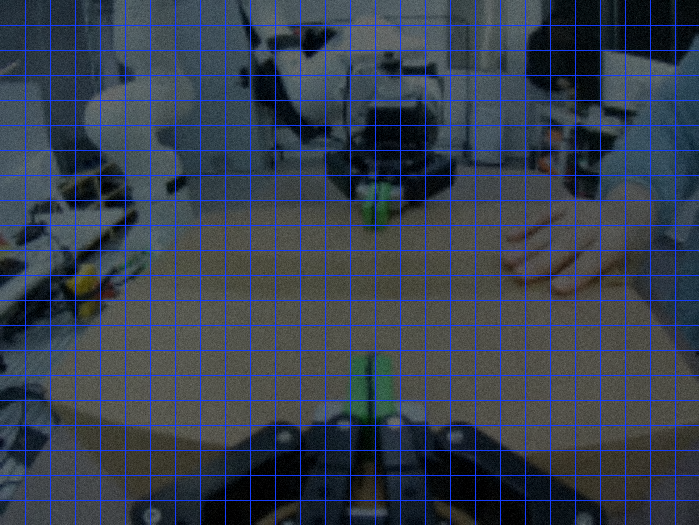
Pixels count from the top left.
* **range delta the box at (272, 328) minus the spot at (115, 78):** -259 centimeters.
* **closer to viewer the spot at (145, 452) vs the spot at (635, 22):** The spot at (145, 452).
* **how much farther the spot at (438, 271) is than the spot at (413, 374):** 8 centimeters.
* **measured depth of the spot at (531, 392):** 15 centimeters.
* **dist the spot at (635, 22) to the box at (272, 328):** 417 centimeters.
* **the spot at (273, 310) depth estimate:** 22 centimeters.
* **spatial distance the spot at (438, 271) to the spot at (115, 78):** 381 centimeters.
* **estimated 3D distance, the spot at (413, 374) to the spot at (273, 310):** 9 centimeters.
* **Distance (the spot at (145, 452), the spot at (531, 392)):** 17 centimeters.
